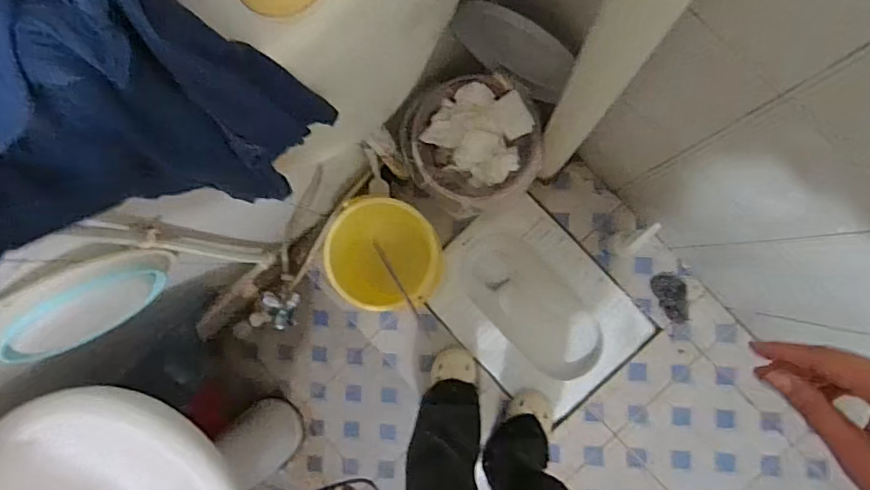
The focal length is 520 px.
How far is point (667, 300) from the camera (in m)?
1.236
